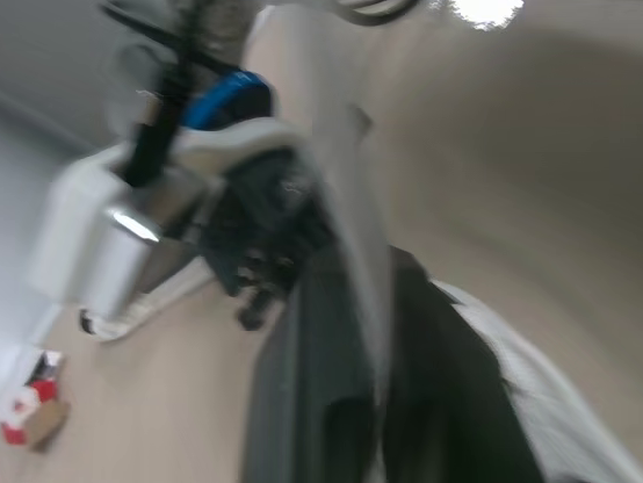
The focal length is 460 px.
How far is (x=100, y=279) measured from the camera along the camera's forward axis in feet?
0.403

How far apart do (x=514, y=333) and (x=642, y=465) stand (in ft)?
0.170

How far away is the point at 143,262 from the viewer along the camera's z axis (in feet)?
0.384

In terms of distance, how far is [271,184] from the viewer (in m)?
0.165

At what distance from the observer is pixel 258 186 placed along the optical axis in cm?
16.2

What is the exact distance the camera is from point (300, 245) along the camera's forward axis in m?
0.166

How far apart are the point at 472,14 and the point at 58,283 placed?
265 mm

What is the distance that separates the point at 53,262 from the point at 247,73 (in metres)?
0.111

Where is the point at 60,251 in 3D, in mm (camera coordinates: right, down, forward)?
(-69, 3, 119)

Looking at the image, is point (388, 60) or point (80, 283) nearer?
point (80, 283)

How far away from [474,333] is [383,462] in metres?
0.023

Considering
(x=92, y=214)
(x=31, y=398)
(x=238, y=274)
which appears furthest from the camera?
(x=31, y=398)

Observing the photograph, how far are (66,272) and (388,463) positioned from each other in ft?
0.316

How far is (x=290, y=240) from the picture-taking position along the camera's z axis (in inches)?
6.46

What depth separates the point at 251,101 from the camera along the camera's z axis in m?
0.189

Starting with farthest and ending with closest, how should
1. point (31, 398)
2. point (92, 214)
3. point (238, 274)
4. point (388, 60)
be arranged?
point (31, 398) > point (388, 60) > point (238, 274) > point (92, 214)

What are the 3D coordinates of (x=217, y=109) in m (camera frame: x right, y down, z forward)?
(-0.042, -0.053, 0.181)

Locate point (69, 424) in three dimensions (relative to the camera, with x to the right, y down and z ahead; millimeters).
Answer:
(-272, 197, 486)

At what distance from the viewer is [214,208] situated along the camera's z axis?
0.154 m

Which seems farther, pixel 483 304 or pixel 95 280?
pixel 483 304

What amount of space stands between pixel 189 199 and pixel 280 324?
0.264ft

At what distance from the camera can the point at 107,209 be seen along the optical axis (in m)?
0.116
